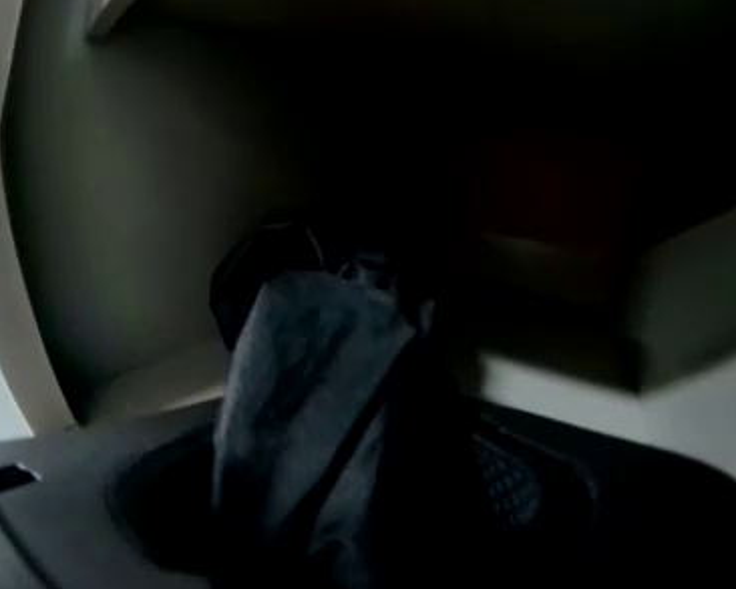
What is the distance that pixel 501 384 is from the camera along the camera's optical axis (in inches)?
8.34

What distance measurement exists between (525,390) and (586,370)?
0.056m

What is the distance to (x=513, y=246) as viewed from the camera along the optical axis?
34.2 cm

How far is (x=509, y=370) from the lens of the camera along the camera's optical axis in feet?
0.706

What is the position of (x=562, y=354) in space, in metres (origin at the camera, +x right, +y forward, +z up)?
(0.161, 0.233, -0.054)

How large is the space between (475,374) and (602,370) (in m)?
0.105

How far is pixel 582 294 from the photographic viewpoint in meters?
0.319

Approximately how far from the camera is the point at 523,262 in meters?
0.343

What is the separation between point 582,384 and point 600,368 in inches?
1.32

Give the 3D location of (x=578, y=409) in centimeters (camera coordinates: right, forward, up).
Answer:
(14.6, 19.0, -8.5)

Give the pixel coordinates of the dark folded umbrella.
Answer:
[300, 372]

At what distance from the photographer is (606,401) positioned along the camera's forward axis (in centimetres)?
18.2

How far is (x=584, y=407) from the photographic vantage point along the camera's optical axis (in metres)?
0.187

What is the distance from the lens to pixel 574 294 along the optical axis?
324 mm
